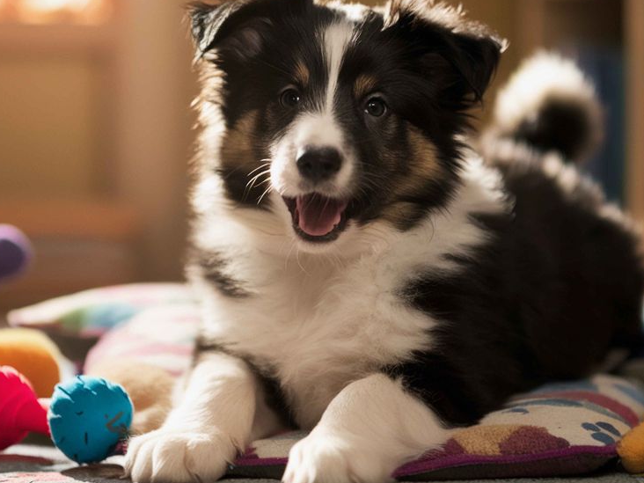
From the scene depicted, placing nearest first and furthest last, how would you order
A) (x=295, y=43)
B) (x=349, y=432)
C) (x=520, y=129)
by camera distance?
(x=349, y=432), (x=295, y=43), (x=520, y=129)

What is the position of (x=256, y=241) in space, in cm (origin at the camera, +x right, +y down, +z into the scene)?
(-12, 0, 215)

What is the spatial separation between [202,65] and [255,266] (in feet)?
1.50

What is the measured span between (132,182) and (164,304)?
1.73m

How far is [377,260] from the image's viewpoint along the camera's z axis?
207 centimetres

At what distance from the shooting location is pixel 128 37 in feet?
14.9

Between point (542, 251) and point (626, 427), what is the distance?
0.46 metres

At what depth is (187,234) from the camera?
4.62 metres

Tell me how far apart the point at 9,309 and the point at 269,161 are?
2.51 m

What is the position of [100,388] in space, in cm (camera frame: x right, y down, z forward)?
(-38, 25, 194)

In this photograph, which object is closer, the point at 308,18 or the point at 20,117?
the point at 308,18

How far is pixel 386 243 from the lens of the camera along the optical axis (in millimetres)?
2080

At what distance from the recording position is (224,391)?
76.4 inches

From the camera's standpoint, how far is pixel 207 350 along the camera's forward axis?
2.14 meters

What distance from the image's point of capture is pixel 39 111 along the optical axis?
4.57m

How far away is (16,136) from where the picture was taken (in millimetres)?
4579

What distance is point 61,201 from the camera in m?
4.50

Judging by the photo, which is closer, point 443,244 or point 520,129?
point 443,244

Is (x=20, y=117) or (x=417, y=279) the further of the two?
(x=20, y=117)

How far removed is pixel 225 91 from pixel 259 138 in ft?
0.56

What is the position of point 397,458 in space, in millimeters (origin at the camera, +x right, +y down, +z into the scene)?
(120, 346, 1818)

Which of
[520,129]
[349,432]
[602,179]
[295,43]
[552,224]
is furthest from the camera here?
[602,179]

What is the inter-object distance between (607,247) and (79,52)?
2607 millimetres
